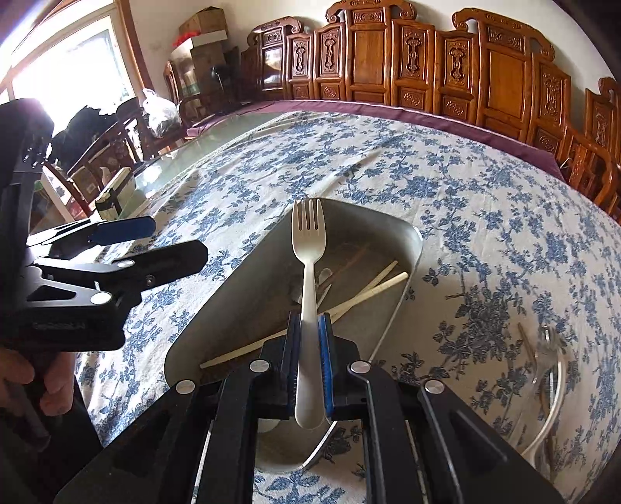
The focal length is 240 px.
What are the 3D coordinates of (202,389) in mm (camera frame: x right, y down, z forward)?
(-38, 45, 69)

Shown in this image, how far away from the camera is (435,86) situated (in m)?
0.770

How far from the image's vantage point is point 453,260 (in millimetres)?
217

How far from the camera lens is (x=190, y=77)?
1229 millimetres

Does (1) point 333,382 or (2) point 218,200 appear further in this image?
(2) point 218,200

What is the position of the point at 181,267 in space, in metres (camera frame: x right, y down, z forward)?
(-0.065, 0.003, 0.109)

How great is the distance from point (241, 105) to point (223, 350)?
5.871 feet

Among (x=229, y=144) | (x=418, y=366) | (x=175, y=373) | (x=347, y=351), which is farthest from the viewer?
(x=229, y=144)

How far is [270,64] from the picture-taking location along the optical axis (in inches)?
48.27

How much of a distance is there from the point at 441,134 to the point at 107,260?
73.6cm

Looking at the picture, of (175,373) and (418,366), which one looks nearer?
(175,373)

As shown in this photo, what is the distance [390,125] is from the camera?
0.477 m

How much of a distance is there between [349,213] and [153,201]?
0.423m

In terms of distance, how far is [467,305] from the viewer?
0.604ft

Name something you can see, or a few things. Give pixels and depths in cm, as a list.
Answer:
- tray (217, 298): 17.2 cm

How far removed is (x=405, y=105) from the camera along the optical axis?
0.935 meters

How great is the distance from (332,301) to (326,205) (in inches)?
3.57

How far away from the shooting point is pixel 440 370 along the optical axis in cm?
15.4
